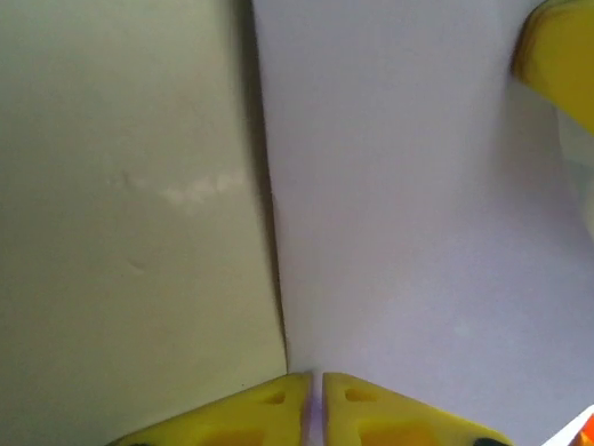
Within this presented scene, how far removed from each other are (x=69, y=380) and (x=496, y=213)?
106 mm

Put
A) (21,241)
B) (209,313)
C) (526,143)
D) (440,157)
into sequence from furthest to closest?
1. (526,143)
2. (440,157)
3. (209,313)
4. (21,241)

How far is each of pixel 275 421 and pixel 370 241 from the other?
0.119ft

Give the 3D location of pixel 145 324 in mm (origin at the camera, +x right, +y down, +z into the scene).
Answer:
(-20, 14, 60)

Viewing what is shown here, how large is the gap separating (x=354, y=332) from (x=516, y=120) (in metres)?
0.07

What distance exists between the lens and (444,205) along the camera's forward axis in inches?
3.93

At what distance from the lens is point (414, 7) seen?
0.225 ft

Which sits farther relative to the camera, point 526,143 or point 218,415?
point 526,143

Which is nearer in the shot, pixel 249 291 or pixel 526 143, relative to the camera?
pixel 249 291

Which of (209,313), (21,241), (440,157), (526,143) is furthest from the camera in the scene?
(526,143)

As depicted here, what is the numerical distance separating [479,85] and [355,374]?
0.07 metres

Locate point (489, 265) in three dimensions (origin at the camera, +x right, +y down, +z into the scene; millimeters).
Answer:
(56, 12, 128)

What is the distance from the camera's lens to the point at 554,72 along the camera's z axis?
0.09 meters

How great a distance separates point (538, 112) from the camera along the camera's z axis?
0.375ft

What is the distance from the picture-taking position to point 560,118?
132 millimetres

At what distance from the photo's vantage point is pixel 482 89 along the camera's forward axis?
0.09m

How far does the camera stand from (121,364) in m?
0.06

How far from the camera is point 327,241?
0.08m

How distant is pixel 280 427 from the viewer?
6.8cm

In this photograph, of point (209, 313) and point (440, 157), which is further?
point (440, 157)

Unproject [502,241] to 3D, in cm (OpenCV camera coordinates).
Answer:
(6.0, 0.5, 12.9)

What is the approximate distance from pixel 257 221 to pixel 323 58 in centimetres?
2.4

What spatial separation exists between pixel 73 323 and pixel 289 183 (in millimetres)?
33
